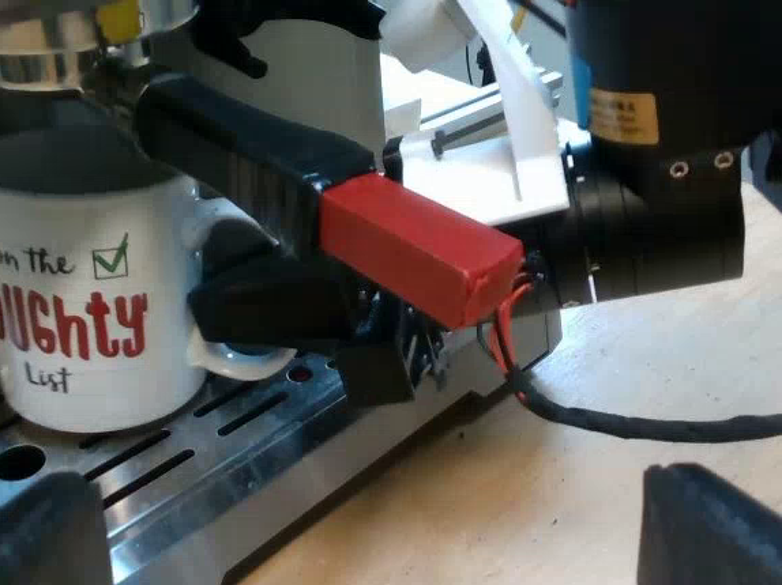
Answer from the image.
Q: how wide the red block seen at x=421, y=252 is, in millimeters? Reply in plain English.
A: The real width of the red block seen at x=421, y=252 is roughly 24 mm.
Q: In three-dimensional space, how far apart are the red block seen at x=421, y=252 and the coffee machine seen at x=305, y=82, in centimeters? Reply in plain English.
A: A string stretched from the red block seen at x=421, y=252 to the coffee machine seen at x=305, y=82 would measure 24.1 cm.
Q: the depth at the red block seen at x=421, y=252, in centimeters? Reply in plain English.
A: The range from the camera to the red block seen at x=421, y=252 is 17.9 cm.
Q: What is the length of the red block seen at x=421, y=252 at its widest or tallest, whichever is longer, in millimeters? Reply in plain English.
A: The real-world length of the red block seen at x=421, y=252 comes to approximately 50 mm.
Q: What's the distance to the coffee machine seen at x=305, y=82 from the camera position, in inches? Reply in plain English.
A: The depth of the coffee machine seen at x=305, y=82 is 15.4 in.
